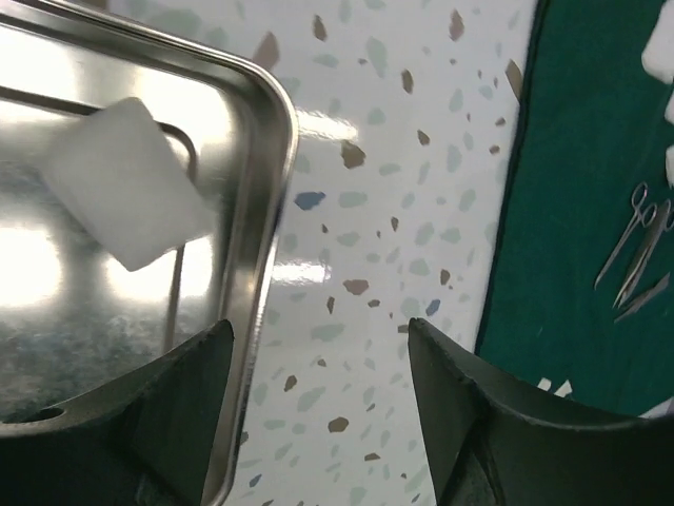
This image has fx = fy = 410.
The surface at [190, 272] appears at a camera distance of 0.220 m.
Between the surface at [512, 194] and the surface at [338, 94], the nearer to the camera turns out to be the surface at [338, 94].
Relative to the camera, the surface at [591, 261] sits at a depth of 0.427 m.
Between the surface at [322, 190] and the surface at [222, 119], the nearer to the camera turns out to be the surface at [222, 119].
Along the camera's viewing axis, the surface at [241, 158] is 0.217 m out.
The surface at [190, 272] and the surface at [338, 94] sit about 0.130 m from each other.
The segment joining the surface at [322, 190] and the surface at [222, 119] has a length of 0.070 m.
